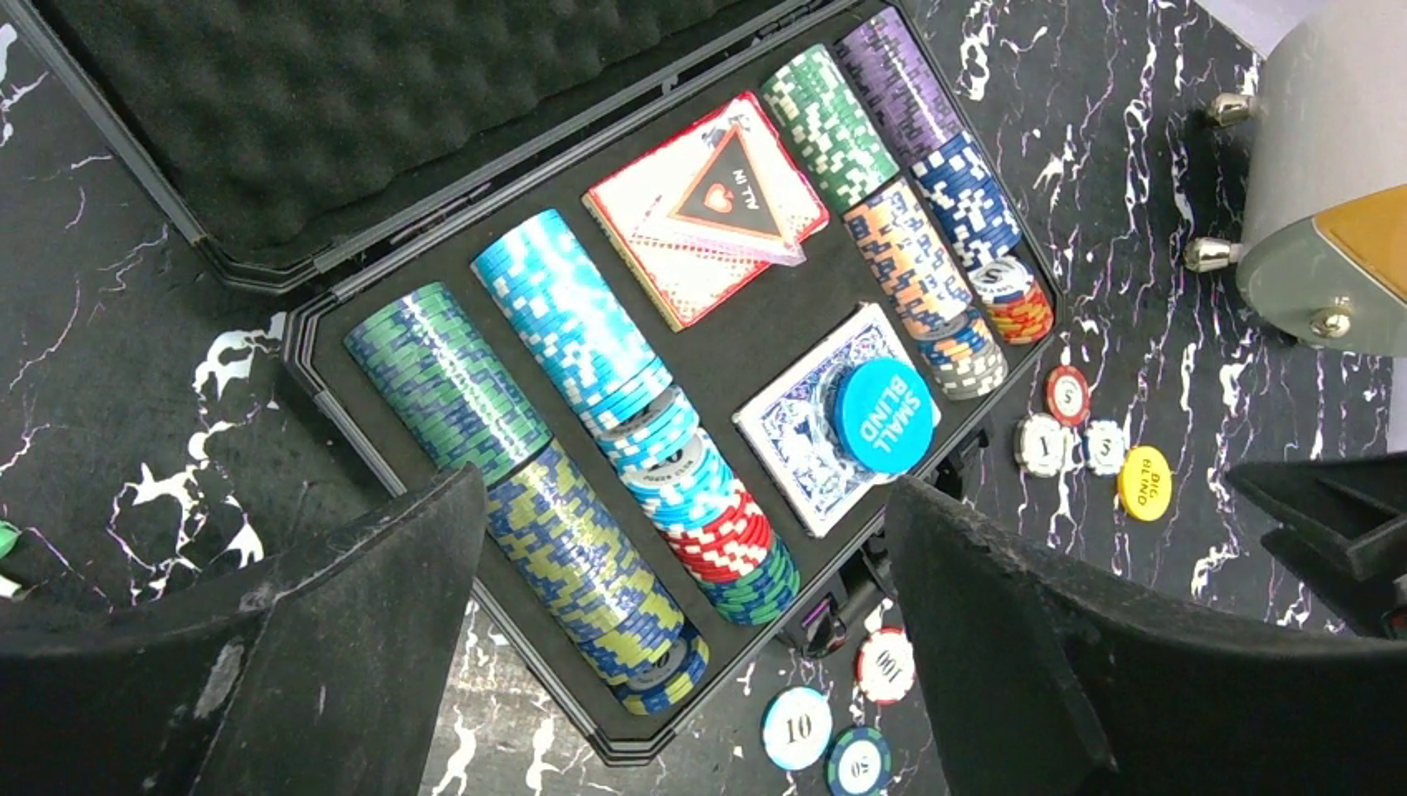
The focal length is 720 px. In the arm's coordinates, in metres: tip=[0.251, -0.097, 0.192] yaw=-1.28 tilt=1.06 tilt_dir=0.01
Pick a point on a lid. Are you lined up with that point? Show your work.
Lid: at (309, 120)
Going straight down, the gripper lands at: (544, 489)
Offset right in the picture ≈ -0.080 m
Offset up in the picture ≈ 0.118 m
Picture right, in the arm's axes = (cos(yaw), sin(yaw)) = (cos(-1.28), sin(-1.28)) = (0.287, -0.958)
Picture up, in the arm's axes = (-sin(yaw), cos(yaw)) = (0.958, 0.287)
Move = offset right × picture right + offset up × picture up = -0.080 × (0.287, -0.958) + 0.118 × (0.958, 0.287) = (0.090, 0.111) m
New position = tip + move = (0.251, -0.097) + (0.090, 0.111) = (0.341, 0.014) m
Distance to move = √(0.090² + 0.111²) = 0.143 m
Lined up (within 0.02 m)? 0.143 ≥ 0.02, so no
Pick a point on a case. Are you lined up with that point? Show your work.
Case: at (339, 183)
Going straight down, the gripper lands at: (544, 489)
Offset right in the picture ≈ -0.069 m
Offset up in the picture ≈ 0.103 m
Picture right, in the arm's axes = (cos(yaw), sin(yaw)) = (cos(-1.28), sin(-1.28)) = (0.287, -0.958)
Picture up, in the arm's axes = (-sin(yaw), cos(yaw)) = (0.958, 0.287)
Move = offset right × picture right + offset up × picture up = -0.069 × (0.287, -0.958) + 0.103 × (0.958, 0.287) = (0.079, 0.096) m
New position = tip + move = (0.251, -0.097) + (0.079, 0.096) = (0.330, -0.001) m
Distance to move = √(0.079² + 0.096²) = 0.124 m
Lined up (within 0.02 m)? 0.124 ≥ 0.02, so no
